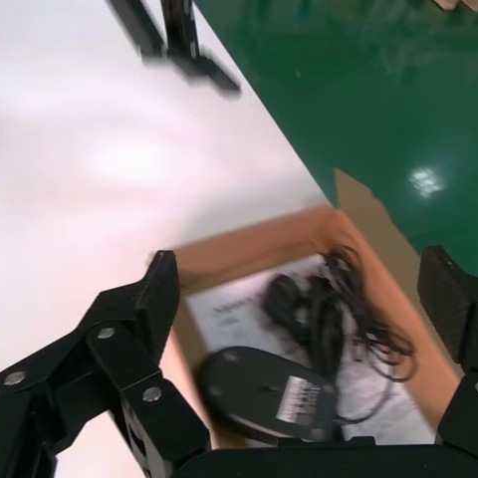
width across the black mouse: 6 cm
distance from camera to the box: 37 cm
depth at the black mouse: 30 cm
